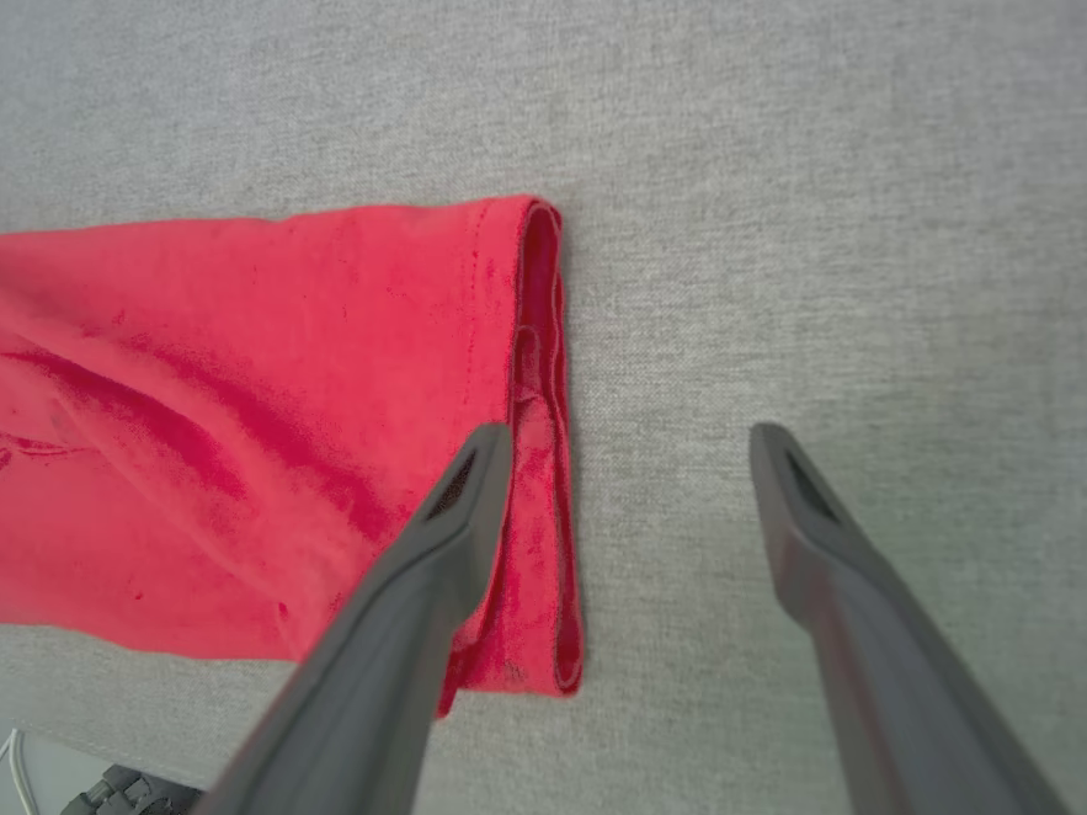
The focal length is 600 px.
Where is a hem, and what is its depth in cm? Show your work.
Pixel: (539, 339)
Opposite edges: (510, 691), (539, 200)
Size in pixels = sqrt((539 - 510)^2 + (691 - 200)^2) = 492 px
Real size: about 11.9 cm
Distance from the camera = focal length * real size / size in pixels = 600 * 11.9 / 492 = 14.5 cm
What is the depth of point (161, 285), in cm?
18.1
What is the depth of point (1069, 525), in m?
0.120
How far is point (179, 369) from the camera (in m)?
0.175
